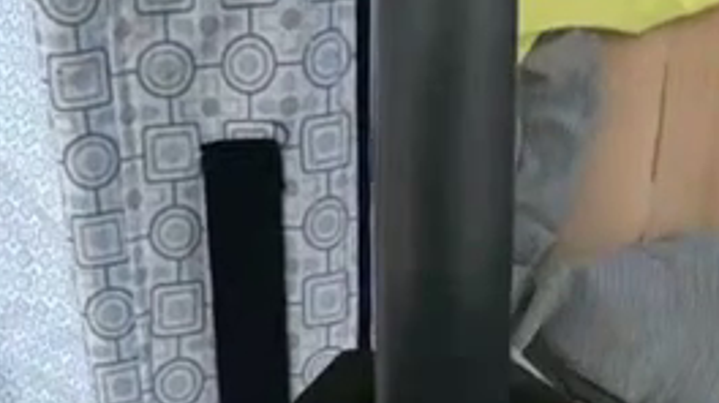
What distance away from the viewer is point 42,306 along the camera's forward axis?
0.392m

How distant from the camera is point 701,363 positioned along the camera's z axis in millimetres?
390

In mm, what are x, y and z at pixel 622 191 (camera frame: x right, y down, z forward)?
(122, -4, 414)

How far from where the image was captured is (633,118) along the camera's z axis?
41.7cm

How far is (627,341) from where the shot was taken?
1.291ft

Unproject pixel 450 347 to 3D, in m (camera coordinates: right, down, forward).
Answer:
(0.007, 0.012, 0.072)

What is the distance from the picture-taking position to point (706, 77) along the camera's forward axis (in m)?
0.412

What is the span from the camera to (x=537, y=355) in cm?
39.8

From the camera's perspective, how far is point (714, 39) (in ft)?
1.355

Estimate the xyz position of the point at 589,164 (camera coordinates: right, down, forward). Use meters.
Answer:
(0.108, -0.017, 0.418)

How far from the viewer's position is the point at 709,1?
0.410 m

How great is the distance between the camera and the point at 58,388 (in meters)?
0.393

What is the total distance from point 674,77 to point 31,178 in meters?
0.297
